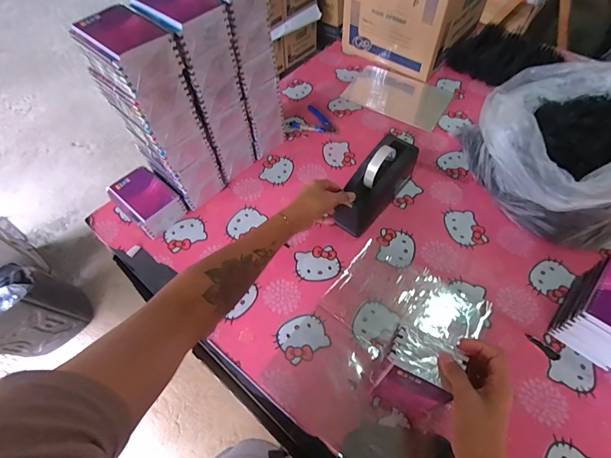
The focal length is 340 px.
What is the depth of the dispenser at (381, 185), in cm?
67.3
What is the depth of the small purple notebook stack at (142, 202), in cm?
69.1
